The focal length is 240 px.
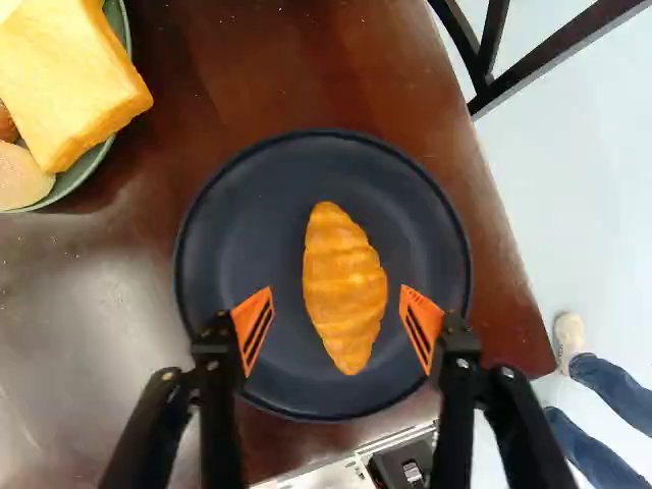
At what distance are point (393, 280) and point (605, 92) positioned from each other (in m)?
1.31

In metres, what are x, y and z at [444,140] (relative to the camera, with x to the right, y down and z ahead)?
(0.095, -0.099, 0.209)

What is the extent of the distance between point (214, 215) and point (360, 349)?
0.553 ft

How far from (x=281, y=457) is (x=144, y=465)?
0.22m

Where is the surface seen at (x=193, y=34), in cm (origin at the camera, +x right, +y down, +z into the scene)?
(-12.3, -19.0, 20.4)

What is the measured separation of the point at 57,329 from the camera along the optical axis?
0.24 metres

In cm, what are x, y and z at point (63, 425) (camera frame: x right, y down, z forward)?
(-30.5, 19.2, 25.6)

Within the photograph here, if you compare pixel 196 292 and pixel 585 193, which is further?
pixel 585 193

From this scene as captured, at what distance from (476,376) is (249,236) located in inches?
7.63

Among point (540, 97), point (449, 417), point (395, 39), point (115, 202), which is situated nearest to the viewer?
point (449, 417)

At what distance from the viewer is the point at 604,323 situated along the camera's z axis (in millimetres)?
973

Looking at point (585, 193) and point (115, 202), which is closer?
point (115, 202)

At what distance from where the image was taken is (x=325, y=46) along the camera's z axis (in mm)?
203

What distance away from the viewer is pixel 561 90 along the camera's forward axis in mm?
859

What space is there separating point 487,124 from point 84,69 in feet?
3.51

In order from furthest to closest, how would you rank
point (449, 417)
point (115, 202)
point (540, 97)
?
point (540, 97), point (115, 202), point (449, 417)

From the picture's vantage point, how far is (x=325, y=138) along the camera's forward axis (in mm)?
198

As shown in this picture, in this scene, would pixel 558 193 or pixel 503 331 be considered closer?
pixel 503 331

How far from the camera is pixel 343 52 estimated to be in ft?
0.67

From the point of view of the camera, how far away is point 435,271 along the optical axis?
0.22 m

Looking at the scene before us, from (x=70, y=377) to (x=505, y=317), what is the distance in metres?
0.45

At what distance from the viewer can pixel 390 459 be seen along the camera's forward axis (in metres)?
0.51

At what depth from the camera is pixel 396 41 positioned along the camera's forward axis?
20.1 centimetres
